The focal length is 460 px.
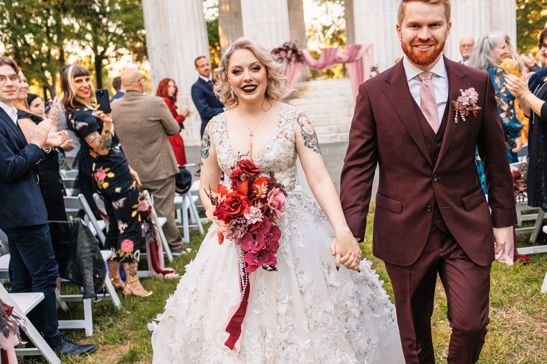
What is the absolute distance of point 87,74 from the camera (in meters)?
4.91

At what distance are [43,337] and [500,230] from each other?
371 cm

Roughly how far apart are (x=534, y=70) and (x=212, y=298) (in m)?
7.53

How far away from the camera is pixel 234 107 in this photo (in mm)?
3477

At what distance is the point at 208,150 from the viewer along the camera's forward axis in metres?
3.37

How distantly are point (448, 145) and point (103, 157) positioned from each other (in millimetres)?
3756

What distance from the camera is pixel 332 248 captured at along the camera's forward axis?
2.77 m

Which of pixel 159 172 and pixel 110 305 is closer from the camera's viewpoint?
pixel 110 305

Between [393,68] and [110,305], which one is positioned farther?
[110,305]

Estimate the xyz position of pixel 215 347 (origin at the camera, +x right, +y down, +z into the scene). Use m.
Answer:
(-0.36, 1.03, 2.90)

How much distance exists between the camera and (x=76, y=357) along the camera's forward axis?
3.96 meters

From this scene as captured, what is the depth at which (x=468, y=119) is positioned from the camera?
246 centimetres

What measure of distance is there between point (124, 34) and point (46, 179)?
80.8 ft

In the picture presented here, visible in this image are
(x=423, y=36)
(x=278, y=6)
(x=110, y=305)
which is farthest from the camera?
(x=278, y=6)

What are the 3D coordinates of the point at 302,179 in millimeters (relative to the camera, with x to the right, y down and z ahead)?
(241, -23, 3906)

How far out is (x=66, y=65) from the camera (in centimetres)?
492

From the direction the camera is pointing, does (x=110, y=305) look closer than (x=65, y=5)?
Yes

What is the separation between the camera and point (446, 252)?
101 inches

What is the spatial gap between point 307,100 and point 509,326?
1550 cm

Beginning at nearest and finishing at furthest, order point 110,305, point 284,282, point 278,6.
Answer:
point 284,282
point 110,305
point 278,6

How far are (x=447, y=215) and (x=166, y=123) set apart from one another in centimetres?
443

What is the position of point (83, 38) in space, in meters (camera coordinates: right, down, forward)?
(-9.87, -7.47, 24.14)

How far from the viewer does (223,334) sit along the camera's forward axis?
2.90 metres
